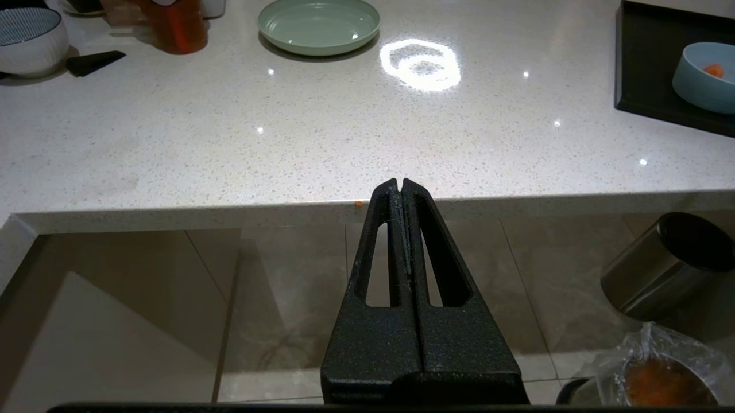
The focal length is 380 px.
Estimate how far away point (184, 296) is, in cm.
80.7
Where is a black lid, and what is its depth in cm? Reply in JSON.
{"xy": [697, 242], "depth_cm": 106.7}
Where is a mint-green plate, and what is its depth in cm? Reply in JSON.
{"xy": [314, 27], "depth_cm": 62.8}
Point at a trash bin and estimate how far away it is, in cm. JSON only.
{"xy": [677, 256], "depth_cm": 102.9}
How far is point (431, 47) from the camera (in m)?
0.61
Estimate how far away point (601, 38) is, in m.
0.65
